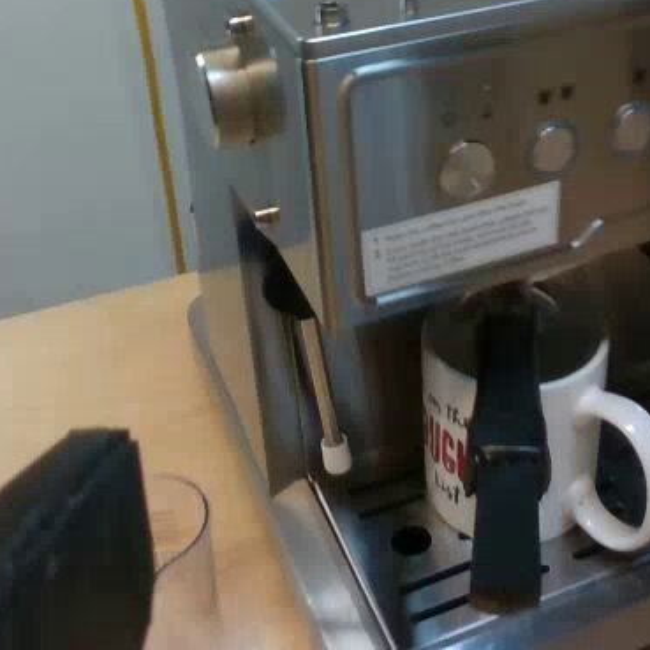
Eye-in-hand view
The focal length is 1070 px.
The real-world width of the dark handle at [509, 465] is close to 24 mm.
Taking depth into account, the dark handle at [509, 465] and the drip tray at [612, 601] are 165 mm apart.
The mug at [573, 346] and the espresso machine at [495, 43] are 178 mm apart.
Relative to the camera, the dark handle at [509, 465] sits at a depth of 334 mm.
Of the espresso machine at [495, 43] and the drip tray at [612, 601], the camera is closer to the espresso machine.
